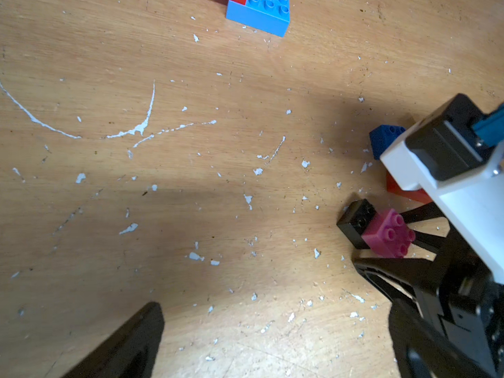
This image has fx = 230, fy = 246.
(1) If the blue brick at (263, 13) and the lego at (388, 236) swapped places, on which side of the lego at (388, 236) would the blue brick at (263, 13) then be in the image, left or right?
Solution: right
(2) If you subtract the horizontal image position of the lego at (388, 236) from that of the blue brick at (263, 13), measured from the left edge, is the result positive?
Solution: no
